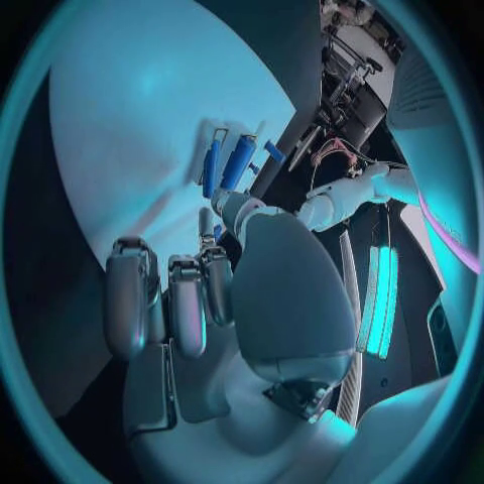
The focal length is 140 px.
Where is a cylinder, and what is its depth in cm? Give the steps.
Pixel: (241, 162)
Edges: (228, 158), (247, 166)
Span in pixels = √((247 − 228)² + (166 − 158)²) = 21 px
True span ≈ 2.3 cm
Depth = focal length × true span / span in pixels = 140 × 2.3 / 21 = 15.3 cm
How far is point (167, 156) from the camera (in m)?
0.094
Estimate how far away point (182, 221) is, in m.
0.180
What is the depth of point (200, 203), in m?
0.192
